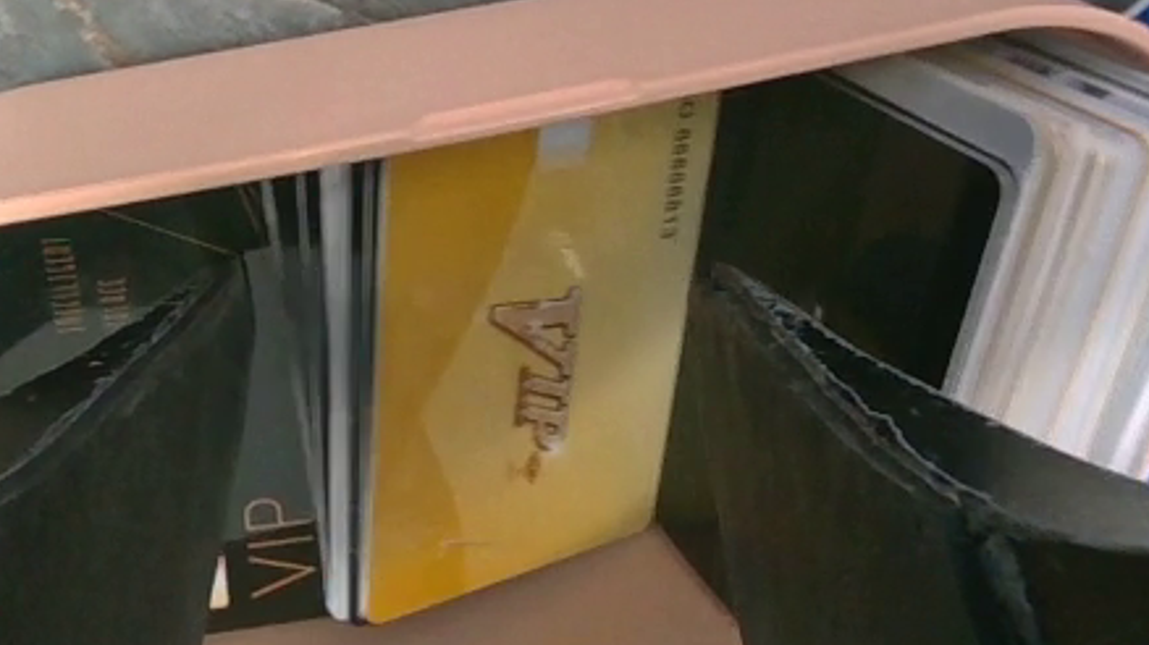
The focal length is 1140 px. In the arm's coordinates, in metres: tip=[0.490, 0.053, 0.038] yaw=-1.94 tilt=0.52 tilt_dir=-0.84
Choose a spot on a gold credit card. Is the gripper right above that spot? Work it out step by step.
Gold credit card: at (544, 221)
Going straight down, the gripper lands at: (459, 269)
Offset right in the image ≈ 0.012 m
Offset up in the image ≈ 0.005 m
Image right, in the arm's axes = (cos(yaw), sin(yaw)) = (cos(-1.94), sin(-1.94)) = (-0.361, -0.933)
Image up, in the arm's axes = (-sin(yaw), cos(yaw)) = (0.933, -0.361)
Move = offset right * image right + offset up * image up = 0.012 * (-0.361, -0.933) + 0.005 * (0.933, -0.361) = (0.000, -0.013) m
Goal = tip + move = (0.490, 0.053) + (0.000, -0.013) = (0.490, 0.040) m
Distance to move = sqrt(0.000^2 + (-0.013)^2) = 0.013 m
Lined up (within 0.02 m)? 0.013 < 0.02, so yes
